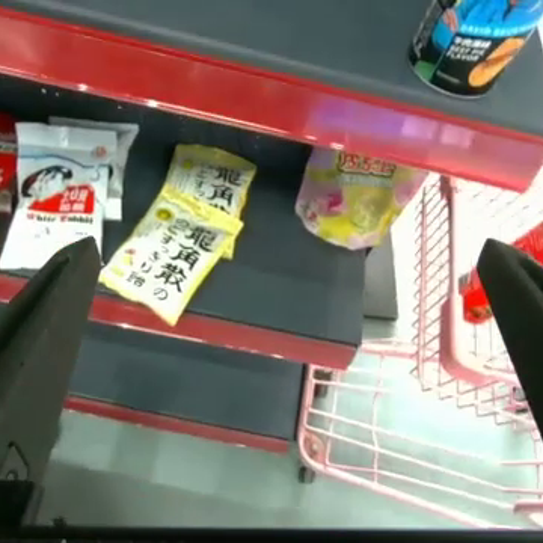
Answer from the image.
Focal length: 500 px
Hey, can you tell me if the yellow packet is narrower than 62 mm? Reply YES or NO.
NO.
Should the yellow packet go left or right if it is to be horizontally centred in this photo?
Right.
